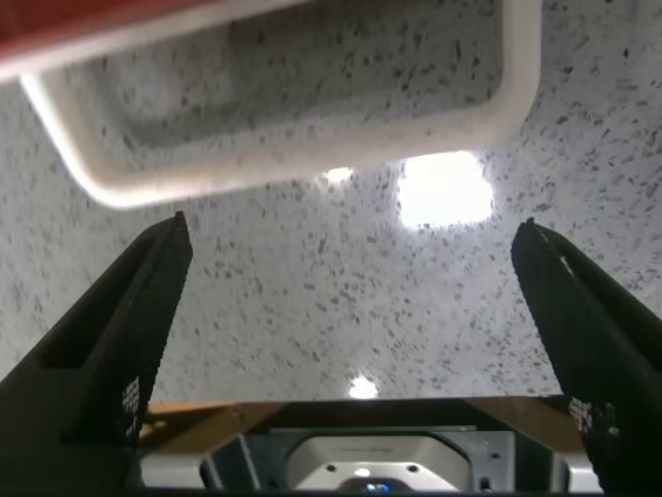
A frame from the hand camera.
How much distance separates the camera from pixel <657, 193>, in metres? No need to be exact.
0.17 metres.
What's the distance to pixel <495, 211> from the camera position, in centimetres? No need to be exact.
18 centimetres.
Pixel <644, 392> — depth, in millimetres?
73 millimetres.
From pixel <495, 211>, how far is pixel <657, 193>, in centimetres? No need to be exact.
6 centimetres.
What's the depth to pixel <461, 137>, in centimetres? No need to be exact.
13 centimetres.
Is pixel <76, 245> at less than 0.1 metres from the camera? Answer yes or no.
No.
